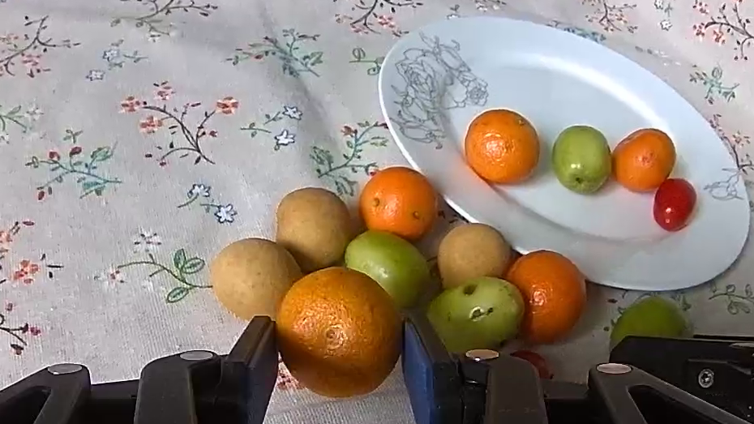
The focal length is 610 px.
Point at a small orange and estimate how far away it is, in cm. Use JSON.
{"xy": [503, 148], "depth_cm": 24.7}
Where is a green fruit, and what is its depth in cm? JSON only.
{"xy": [579, 156], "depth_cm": 25.5}
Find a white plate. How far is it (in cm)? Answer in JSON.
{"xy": [448, 71], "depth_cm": 31.6}
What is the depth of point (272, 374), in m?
0.128
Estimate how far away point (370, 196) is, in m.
0.225
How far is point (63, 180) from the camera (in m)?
0.230
